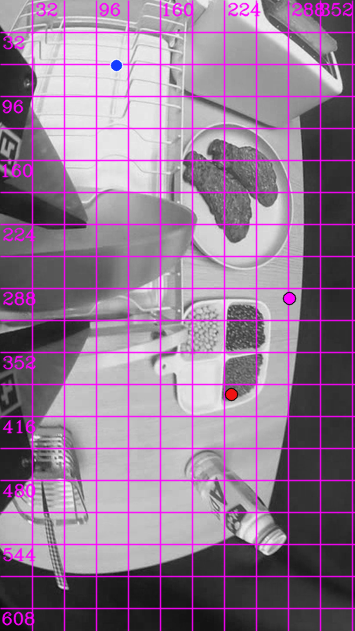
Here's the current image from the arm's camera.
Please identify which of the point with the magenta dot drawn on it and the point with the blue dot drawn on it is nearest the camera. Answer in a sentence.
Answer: From the camera's viewpoint, the closer of the point with the magenta dot drawn on it and the point with the blue dot drawn on it is the point with the blue dot drawn on it.
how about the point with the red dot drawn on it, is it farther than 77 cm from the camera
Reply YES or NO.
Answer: NO.
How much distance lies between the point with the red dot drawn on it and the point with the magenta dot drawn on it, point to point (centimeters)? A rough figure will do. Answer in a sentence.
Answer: The 3D distance between the point with the red dot drawn on it and the point with the magenta dot drawn on it comes to 19 cm.
